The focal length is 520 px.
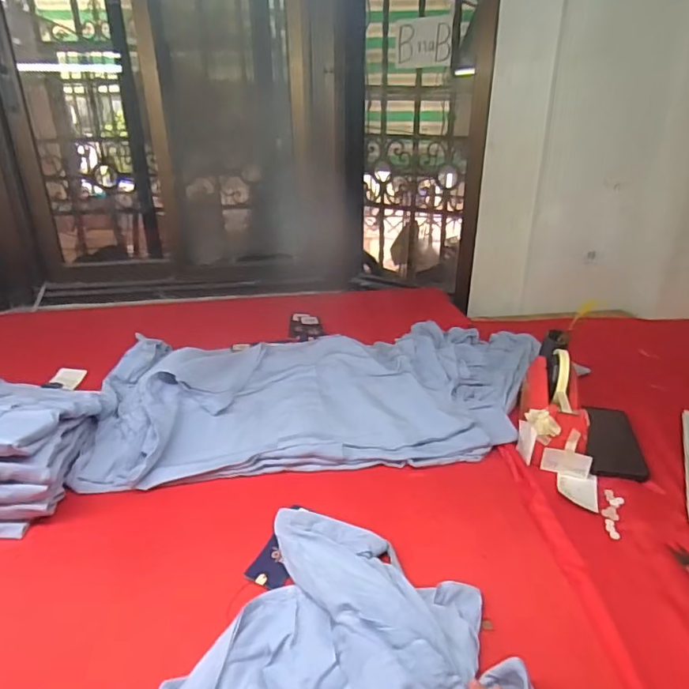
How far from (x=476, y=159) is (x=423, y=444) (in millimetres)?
759

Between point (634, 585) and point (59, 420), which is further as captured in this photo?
point (59, 420)

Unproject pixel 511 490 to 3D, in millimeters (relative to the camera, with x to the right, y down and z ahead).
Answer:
(226, 197, 708)

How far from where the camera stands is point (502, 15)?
107.9cm

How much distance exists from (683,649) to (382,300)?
87.9 centimetres

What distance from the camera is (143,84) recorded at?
4.469 feet

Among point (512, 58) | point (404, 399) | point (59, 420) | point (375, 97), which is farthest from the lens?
point (375, 97)

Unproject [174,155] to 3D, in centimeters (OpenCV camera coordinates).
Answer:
(-47.1, -52.3, 144.5)

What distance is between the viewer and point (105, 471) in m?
0.721

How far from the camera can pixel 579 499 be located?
694 mm

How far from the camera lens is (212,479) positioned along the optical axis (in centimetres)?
73.7

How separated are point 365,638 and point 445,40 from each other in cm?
128.7

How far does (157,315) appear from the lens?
117.9 cm

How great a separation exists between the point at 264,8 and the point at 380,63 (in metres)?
0.359

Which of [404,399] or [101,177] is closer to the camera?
[404,399]

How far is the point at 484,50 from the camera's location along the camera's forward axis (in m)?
1.144

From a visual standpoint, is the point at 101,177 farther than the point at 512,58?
Yes

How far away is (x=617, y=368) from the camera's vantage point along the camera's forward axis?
103.9 cm

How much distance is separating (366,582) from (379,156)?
1.396 m

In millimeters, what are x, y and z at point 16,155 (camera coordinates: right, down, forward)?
(-860, -497, 1373)

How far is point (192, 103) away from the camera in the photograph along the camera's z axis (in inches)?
56.61

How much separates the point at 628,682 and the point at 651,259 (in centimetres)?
96.3

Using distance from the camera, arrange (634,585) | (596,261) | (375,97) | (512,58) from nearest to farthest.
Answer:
(634,585) < (512,58) < (596,261) < (375,97)
